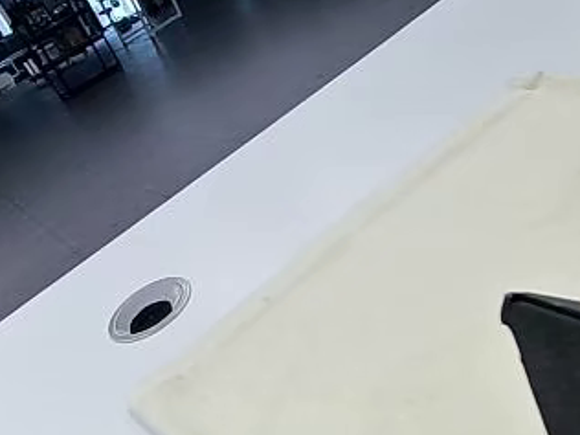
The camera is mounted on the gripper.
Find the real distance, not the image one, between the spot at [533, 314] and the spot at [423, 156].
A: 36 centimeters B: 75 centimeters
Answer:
A
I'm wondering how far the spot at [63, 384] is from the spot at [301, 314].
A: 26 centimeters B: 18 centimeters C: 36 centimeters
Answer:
B
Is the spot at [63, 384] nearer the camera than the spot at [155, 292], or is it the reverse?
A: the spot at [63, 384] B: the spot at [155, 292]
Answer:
A
